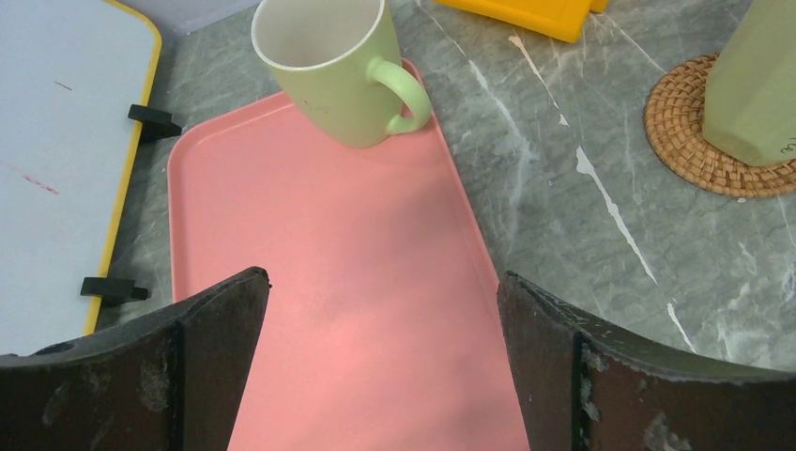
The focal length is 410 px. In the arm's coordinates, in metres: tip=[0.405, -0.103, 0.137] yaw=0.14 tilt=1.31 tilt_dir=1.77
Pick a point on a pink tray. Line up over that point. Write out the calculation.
Pink tray: at (379, 375)
Going straight down, the gripper lands at: (426, 330)
Offset right in the image ~ -0.030 m
Offset up in the image ~ -0.026 m
Image right, in the arm's axes = (cos(yaw), sin(yaw)) = (cos(0.14), sin(0.14)) = (0.990, 0.140)
Image up, in the arm's axes = (-sin(yaw), cos(yaw)) = (-0.140, 0.990)
Move = offset right * image right + offset up * image up = -0.030 * (0.990, 0.140) + (-0.026) * (-0.140, 0.990) = (-0.026, -0.030) m
Goal = tip + move = (0.405, -0.103) + (-0.026, -0.030) = (0.379, -0.133) m
Distance to move = sqrt((-0.026)**2 + (-0.030)**2) = 0.040 m
Lined up to begin with (within 0.02 m)? 0.040 >= 0.02, so no
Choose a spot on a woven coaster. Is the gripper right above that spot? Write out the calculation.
Woven coaster: at (697, 162)
Going straight down, the gripper lands at: (426, 330)
Offset right in the image ~ 0.175 m
Offset up in the image ~ 0.097 m
Image right, in the arm's axes = (cos(yaw), sin(yaw)) = (cos(0.14), sin(0.14)) = (0.990, 0.140)
Image up, in the arm's axes = (-sin(yaw), cos(yaw)) = (-0.140, 0.990)
Move = offset right * image right + offset up * image up = 0.175 * (0.990, 0.140) + 0.097 * (-0.140, 0.990) = (0.160, 0.121) m
Goal = tip + move = (0.405, -0.103) + (0.160, 0.121) = (0.565, 0.018) m
Distance to move = sqrt(0.160**2 + 0.121**2) = 0.201 m
Lined up (within 0.02 m)? 0.201 >= 0.02, so no
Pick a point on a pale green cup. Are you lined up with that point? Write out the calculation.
Pale green cup: at (324, 41)
Going straight down, the gripper lands at: (426, 330)
Offset right in the image ~ -0.057 m
Offset up in the image ~ 0.184 m
Image right, in the arm's axes = (cos(yaw), sin(yaw)) = (cos(0.14), sin(0.14)) = (0.990, 0.140)
Image up, in the arm's axes = (-sin(yaw), cos(yaw)) = (-0.140, 0.990)
Move = offset right * image right + offset up * image up = -0.057 * (0.990, 0.140) + 0.184 * (-0.140, 0.990) = (-0.082, 0.174) m
Goal = tip + move = (0.405, -0.103) + (-0.082, 0.174) = (0.323, 0.071) m
Distance to move = sqrt((-0.082)**2 + 0.174**2) = 0.192 m
Lined up (within 0.02 m)? 0.192 >= 0.02, so no
